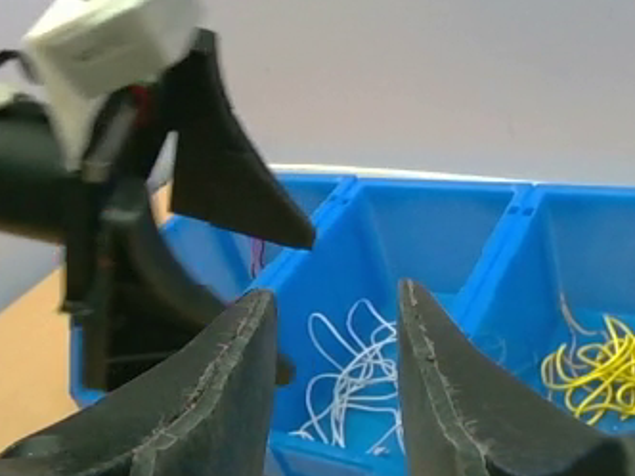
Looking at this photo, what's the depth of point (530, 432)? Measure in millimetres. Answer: 77 mm
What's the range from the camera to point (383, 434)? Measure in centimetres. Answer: 53.2 cm
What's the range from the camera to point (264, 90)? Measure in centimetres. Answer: 91.0 cm
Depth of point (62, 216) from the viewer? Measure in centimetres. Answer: 30.0 cm
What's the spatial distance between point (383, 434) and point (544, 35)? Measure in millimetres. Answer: 382 mm
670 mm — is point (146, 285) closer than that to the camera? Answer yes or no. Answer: yes
